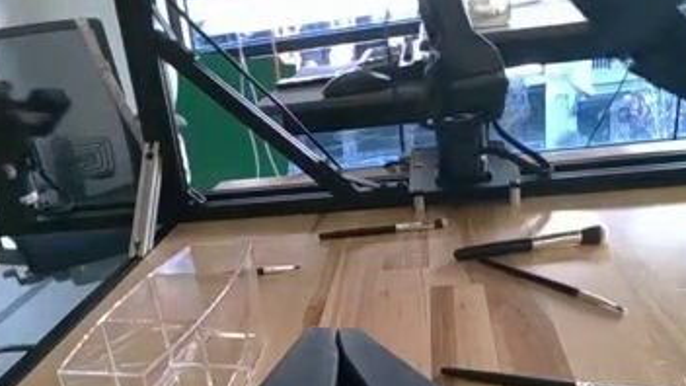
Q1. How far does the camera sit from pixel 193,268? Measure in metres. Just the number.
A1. 0.654

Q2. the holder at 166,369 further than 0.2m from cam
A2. Yes

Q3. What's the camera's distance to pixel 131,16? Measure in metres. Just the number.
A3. 0.745

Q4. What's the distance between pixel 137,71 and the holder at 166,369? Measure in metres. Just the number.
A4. 0.435

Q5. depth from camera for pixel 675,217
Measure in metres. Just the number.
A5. 0.639

